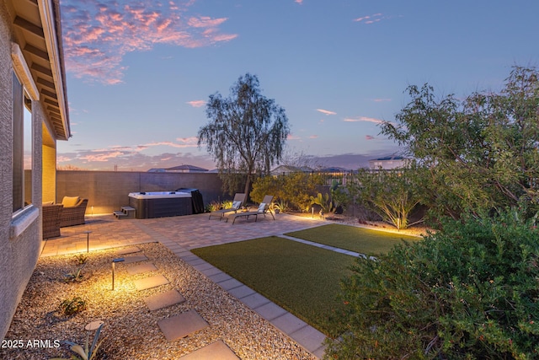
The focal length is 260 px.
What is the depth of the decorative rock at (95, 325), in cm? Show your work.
Edges: (84, 328), (104, 323)
True span ≈ 21.9 cm
Apparent span = √((104 - 84)² + (328 - 323)²) = 21 px
Depth = focal length · true span / apparent span = 260 · 21.9 / 21 = 271.1 cm
